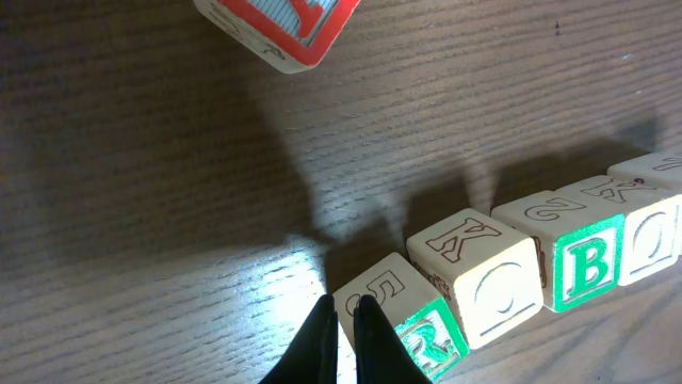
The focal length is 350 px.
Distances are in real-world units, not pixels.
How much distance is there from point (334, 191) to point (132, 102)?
61 mm

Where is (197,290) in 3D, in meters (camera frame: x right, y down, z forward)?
(-0.045, 0.030, 0.107)

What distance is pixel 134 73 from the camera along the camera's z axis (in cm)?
8.7

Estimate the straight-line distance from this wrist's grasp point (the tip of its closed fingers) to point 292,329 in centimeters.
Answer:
3.4

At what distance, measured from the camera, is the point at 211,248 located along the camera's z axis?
0.343 ft

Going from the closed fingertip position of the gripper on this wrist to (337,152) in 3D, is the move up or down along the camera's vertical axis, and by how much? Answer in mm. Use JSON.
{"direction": "up", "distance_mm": 46}

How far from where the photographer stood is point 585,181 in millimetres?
142

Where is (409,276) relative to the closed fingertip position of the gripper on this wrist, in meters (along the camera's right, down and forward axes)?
(0.022, -0.007, 0.014)

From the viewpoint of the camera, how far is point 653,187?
0.130 metres

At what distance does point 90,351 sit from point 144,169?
58 mm

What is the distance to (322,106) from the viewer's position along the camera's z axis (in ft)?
0.340

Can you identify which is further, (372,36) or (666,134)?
(666,134)

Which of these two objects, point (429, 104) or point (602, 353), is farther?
point (602, 353)

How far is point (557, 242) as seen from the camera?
108 millimetres

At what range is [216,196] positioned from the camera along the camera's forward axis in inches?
3.98

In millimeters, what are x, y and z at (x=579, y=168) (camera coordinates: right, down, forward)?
(99, -10, 144)

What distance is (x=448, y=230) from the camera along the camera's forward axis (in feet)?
0.393

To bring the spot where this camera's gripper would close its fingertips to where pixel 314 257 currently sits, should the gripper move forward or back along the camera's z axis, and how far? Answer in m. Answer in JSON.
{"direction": "forward", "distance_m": 0.021}

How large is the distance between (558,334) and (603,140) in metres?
0.095

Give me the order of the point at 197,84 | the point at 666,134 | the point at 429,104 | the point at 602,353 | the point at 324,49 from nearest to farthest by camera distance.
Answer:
the point at 324,49
the point at 197,84
the point at 429,104
the point at 666,134
the point at 602,353

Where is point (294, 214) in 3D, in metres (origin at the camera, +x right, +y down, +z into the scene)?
(-0.015, 0.007, 0.110)

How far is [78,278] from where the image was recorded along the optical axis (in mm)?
95

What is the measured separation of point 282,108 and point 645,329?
23.0 cm

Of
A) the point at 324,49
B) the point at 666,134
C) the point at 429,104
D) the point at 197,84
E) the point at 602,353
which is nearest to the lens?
the point at 324,49

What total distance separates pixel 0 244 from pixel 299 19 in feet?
0.308

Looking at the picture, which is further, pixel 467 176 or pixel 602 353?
pixel 602 353

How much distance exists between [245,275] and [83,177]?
0.170 feet
